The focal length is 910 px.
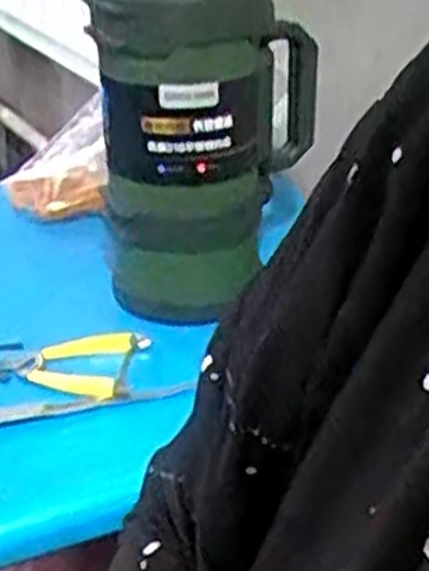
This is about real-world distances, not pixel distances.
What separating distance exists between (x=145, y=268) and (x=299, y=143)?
0.20 m

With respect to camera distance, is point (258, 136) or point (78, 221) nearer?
point (258, 136)

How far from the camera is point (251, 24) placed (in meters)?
0.77

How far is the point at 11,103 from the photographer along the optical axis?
208.9 cm

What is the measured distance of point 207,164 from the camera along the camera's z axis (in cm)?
79.0

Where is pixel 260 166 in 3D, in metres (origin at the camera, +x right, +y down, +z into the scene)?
(0.041, -0.106, 0.845)

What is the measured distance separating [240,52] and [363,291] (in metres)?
0.54

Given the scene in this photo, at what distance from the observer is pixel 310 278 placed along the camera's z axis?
0.927 feet

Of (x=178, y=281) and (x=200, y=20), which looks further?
(x=178, y=281)

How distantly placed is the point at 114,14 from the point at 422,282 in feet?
1.86

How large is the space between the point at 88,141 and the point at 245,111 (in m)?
0.35

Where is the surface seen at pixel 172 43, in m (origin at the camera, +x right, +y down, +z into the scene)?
(-0.033, -0.187, 0.747)

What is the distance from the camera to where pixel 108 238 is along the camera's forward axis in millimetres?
1026

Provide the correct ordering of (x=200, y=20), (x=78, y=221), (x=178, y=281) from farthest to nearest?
1. (x=78, y=221)
2. (x=178, y=281)
3. (x=200, y=20)

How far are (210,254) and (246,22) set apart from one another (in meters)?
0.21

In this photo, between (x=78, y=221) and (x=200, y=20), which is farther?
(x=78, y=221)

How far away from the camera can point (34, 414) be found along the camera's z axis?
2.342 feet

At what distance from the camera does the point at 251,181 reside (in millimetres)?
846

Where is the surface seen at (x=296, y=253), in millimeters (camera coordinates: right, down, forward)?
(27, -10, 306)

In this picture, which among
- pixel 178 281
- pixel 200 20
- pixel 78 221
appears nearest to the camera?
pixel 200 20

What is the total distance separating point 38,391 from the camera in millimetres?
738

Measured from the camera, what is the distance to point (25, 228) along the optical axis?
1.04 metres

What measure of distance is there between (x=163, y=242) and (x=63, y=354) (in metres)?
0.14
